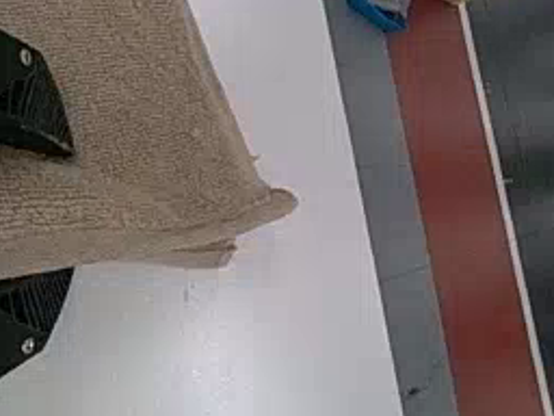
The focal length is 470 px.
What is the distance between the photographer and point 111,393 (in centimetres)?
19.7

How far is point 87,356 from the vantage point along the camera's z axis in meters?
0.193

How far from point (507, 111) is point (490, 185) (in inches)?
25.09

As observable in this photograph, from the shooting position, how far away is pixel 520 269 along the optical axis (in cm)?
262.3

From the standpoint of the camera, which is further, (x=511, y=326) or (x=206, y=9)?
(x=511, y=326)

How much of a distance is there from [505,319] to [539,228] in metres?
0.822

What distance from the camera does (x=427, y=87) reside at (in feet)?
7.405

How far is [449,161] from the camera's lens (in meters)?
2.276

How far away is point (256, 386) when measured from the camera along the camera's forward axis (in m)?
0.252

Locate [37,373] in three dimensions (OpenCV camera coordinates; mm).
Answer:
(-95, 66, 178)

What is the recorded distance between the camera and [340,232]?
31.8 cm

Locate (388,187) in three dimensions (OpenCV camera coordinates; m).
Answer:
(0.428, -0.081, 1.878)

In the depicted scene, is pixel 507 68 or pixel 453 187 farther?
pixel 507 68

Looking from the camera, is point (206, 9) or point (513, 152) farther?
point (513, 152)

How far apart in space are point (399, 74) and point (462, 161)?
0.575 m

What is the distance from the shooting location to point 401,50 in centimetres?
214.0

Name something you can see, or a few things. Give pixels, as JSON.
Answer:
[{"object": "towel", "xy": [104, 61]}]

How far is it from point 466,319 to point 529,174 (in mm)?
1297
